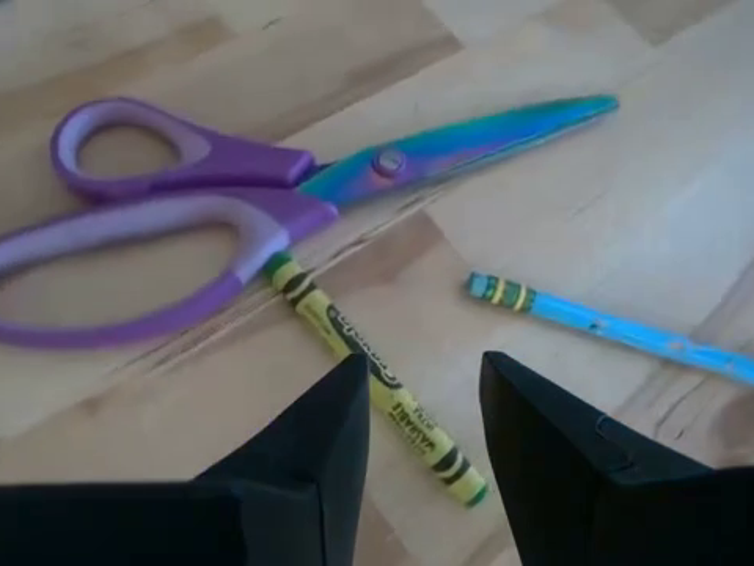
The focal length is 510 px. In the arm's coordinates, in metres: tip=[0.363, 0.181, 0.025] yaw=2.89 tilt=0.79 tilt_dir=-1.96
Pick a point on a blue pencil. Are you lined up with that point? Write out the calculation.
Blue pencil: pixel (668, 345)
Where the gripper would land, going straight down: (398, 402)
Gap right in the image ≈ 0.085 m
Gap up in the image ≈ 0.020 m
Image right, in the arm's axes = (cos(yaw), sin(yaw)) = (cos(2.89), sin(2.89)) = (-0.969, 0.249)
Image up, in the arm's axes = (-sin(yaw), cos(yaw)) = (-0.249, -0.969)
Move = gap right × image right + gap up × image up = 0.085 × (-0.969, 0.249) + 0.020 × (-0.249, -0.969) = (-0.087, 0.002) m
Goal = tip + move = (0.363, 0.181) + (-0.087, 0.002) = (0.276, 0.183) m
Distance to move = √((-0.087)² + 0.002²) = 0.087 m
Lined up (within 0.02 m)? 0.087 ≥ 0.02, so no
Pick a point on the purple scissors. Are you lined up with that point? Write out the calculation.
Purple scissors: pixel (241, 183)
Where the gripper would land, going straight down: (398, 402)
Gap right in the image ≈ -0.048 m
Gap up in the image ≈ 0.064 m
Image right, in the arm's axes = (cos(yaw), sin(yaw)) = (cos(2.89), sin(2.89)) = (-0.969, 0.249)
Image up, in the arm's axes = (-sin(yaw), cos(yaw)) = (-0.249, -0.969)
Move = gap right × image right + gap up × image up = -0.048 × (-0.969, 0.249) + 0.064 × (-0.249, -0.969) = (0.031, -0.074) m
Goal = tip + move = (0.363, 0.181) + (0.031, -0.074) = (0.394, 0.107) m
Distance to move = √(0.031² + (-0.074)²) = 0.080 m
Lined up (within 0.02 m)? 0.080 ≥ 0.02, so no
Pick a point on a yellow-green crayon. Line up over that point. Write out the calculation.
Yellow-green crayon: pixel (426, 437)
Where the gripper would land, going straight down: (398, 402)
Gap right in the image ≈ 0.008 m
Gap up in the image ≈ -0.009 m
Image right, in the arm's axes = (cos(yaw), sin(yaw)) = (cos(2.89), sin(2.89)) = (-0.969, 0.249)
Image up, in the arm's axes = (-sin(yaw), cos(yaw)) = (-0.249, -0.969)
Move = gap right × image right + gap up × image up = 0.008 × (-0.969, 0.249) + (-0.009) × (-0.249, -0.969) = (-0.006, 0.011) m
Goal = tip + move = (0.363, 0.181) + (-0.006, 0.011) = (0.357, 0.192) m
Distance to move = √((-0.006)² + 0.011²) = 0.013 m
Lined up already (within 0.02 m)? 0.013 < 0.02, so yes
